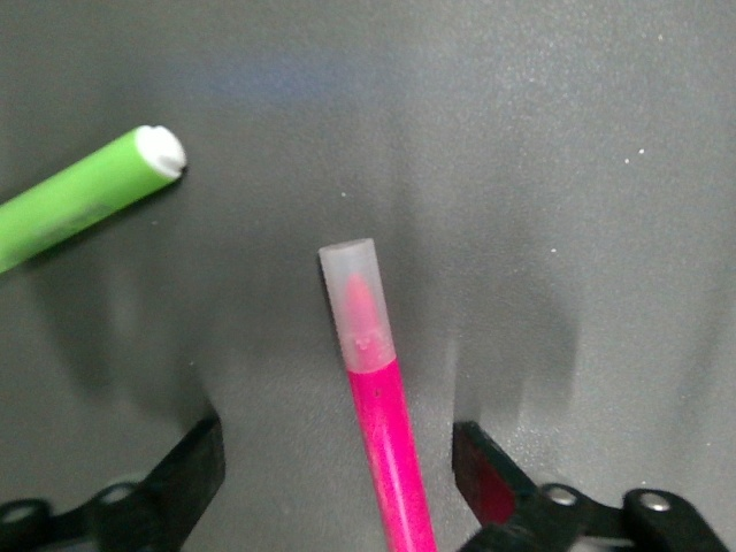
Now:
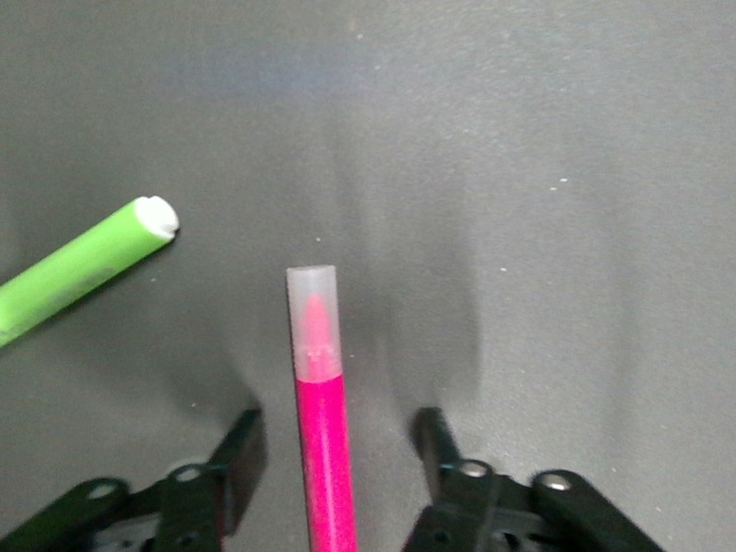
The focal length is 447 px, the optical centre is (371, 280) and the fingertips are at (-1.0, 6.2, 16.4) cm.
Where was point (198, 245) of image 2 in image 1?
[206, 188]
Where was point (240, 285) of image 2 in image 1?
[251, 238]
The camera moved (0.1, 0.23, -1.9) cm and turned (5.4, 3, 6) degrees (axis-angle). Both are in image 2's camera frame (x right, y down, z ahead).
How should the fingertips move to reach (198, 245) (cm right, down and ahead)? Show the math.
Match in image 1: (206, 188)
Lens distortion: small
Corrected for the turn = (206, 188) rotated by (-5.4, -3, -6) degrees = (175, 249)
Parallax in x = 175 - 198 = -23 px
Pixels from centre = 175 - 371 = -196 px
Depth = (focal length × move right - pixels from centre × move ahead) / parallax = (447 × 0.1 - (-196) × (-1.9)) / (-23) = (44.7 - 372.4) / (-23) = -327.7 / (-23) = 14.2 cm
Right of the camera = (x - centre x) × depth / focal length = (198 - 371) × 14.2 / 447 = -5.5 cm
Down from the camera = (y - centre y) × depth / focal length = (245 - 280) × 14.2 / 447 = -1.1 cm
Offset = (right, down, depth) - fingertips = (-5.5, -1.1, 14.2) - (-1.0, 6.2, 16.4) = (-4.5, -7.3, -2.2) cm
Would closing now pinch that exact spot? no
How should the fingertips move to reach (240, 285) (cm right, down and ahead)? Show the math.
Match in image 1: (251, 238)
Lens distortion: small
Corrected for the turn = (251, 238) rotated by (-5.4, -3, -6) degrees = (224, 294)
Parallax in x = 224 - 240 = -16 px
Pixels from centre = 224 - 371 = -147 px
Depth = (focal length × move right - pixels from centre × move ahead) / parallax = (447 × 0.1 - (-147) × (-1.9)) / (-16) = (44.7 - 279.3) / (-16) = -234.6 / (-16) = 14.7 cm
Right of the camera = (x - centre x) × depth / focal length = (240 - 371) × 14.7 / 447 = -4.3 cm
Down from the camera = (y - centre y) × depth / focal length = (285 - 280) × 14.7 / 447 = 0.2 cm
Offset = (right, down, depth) - fingertips = (-4.3, 0.2, 14.7) - (-1.0, 6.2, 16.4) = (-3.3, -6.0, -1.7) cm
Would closing now pinch that exact spot? no
